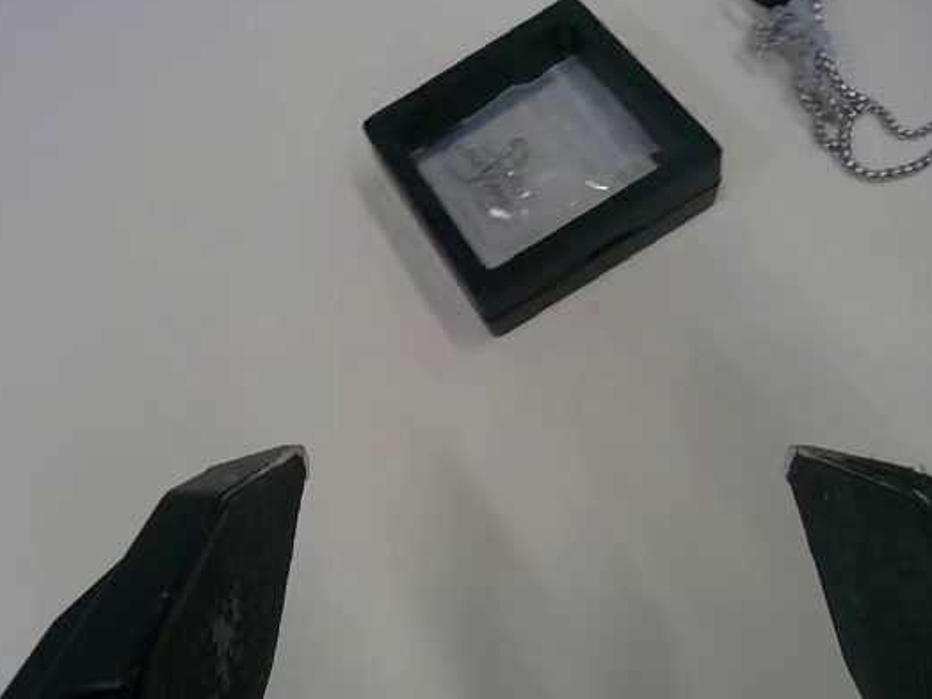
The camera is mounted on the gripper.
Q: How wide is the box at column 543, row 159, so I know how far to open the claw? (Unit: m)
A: approximately 0.069 m
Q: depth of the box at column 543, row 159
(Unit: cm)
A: approximately 19.4 cm
